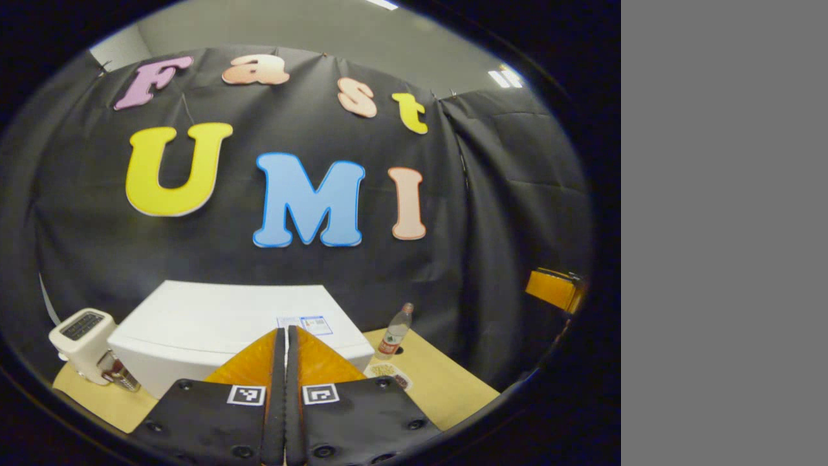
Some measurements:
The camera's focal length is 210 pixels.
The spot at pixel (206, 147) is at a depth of 51.0 centimeters.
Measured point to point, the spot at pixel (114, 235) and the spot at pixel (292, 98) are 79.3 centimeters apart.
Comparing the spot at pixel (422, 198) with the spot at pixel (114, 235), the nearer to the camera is the spot at pixel (114, 235).
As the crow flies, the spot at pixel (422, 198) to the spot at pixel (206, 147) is 83.2 centimeters.
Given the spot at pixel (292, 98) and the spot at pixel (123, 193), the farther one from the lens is the spot at pixel (292, 98).
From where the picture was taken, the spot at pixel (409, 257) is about 76.1 centimeters away.
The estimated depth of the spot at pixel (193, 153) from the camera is 50.4 centimeters.
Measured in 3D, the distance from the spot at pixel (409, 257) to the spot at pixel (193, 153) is 87.5 centimeters.
